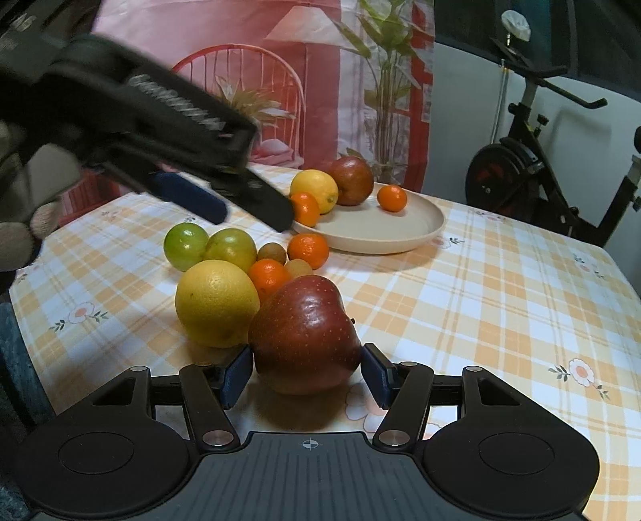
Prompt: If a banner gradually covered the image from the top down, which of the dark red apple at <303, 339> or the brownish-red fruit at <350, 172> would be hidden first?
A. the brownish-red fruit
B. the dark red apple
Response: A.

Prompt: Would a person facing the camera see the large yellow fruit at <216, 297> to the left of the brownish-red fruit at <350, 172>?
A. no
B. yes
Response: A.

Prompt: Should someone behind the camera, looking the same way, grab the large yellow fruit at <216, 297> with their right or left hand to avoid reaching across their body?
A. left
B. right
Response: A.

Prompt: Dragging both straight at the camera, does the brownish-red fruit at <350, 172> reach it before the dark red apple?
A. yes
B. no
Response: B.

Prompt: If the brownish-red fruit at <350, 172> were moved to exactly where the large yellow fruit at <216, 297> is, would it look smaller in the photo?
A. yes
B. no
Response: B.

